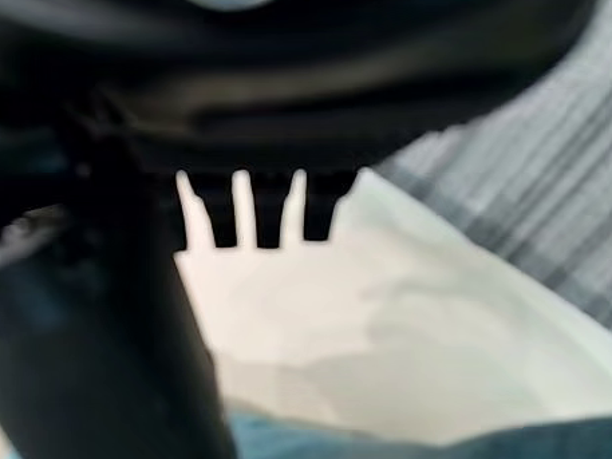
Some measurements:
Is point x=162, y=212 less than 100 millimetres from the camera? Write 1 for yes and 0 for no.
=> 1
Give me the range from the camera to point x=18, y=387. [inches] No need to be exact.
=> 2 inches
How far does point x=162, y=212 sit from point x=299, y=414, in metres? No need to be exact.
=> 0.24 metres
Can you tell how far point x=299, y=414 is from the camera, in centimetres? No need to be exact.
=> 27 centimetres
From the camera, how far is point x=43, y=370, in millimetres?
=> 57 millimetres
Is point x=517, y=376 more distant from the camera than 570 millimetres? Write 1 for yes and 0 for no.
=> 0
